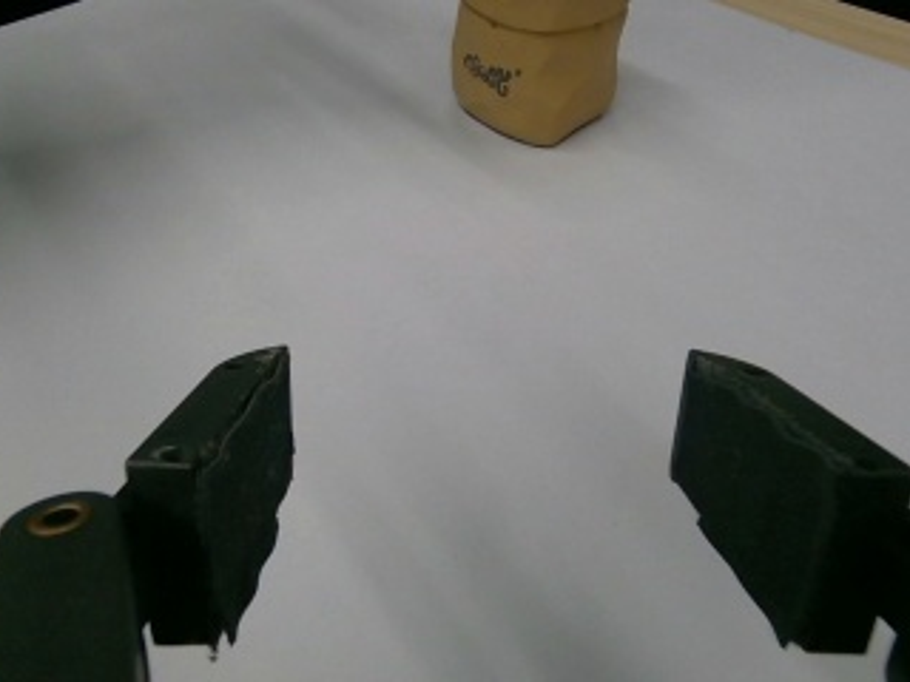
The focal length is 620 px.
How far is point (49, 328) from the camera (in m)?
0.263
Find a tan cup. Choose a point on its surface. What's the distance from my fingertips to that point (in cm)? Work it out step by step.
Where the fingertips would meet: pixel (471, 376), depth ≈ 11.2 cm
Tan cup: pixel (536, 46), depth ≈ 27.1 cm
Forward = object depth - fingertip depth = 27.1 - 11.2 = 15.9 cm
Right of the fingertips ≈ 4.1 cm
Down from the fingertips ≈ -13.6 cm
Straight-line distance = √(forward² + right² + down²) = √(15.9² + 4.1² + (-13.6)²) = 21.3 cm
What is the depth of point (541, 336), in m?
0.236
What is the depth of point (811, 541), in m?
0.071
